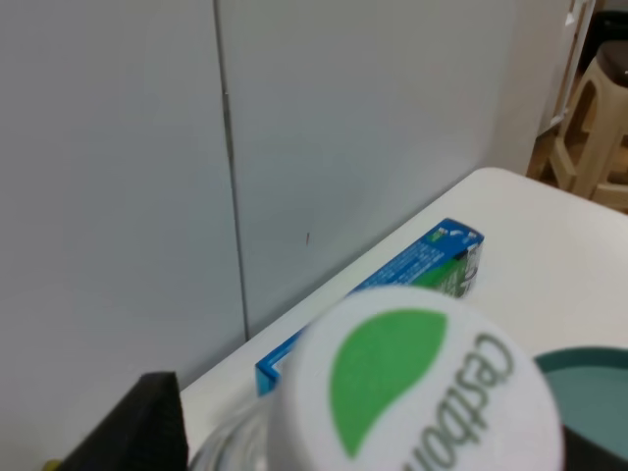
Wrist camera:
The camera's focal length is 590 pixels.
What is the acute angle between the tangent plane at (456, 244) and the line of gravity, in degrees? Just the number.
89

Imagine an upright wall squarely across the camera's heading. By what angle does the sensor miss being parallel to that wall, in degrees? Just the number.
39

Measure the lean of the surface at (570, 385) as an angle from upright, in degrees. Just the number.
89

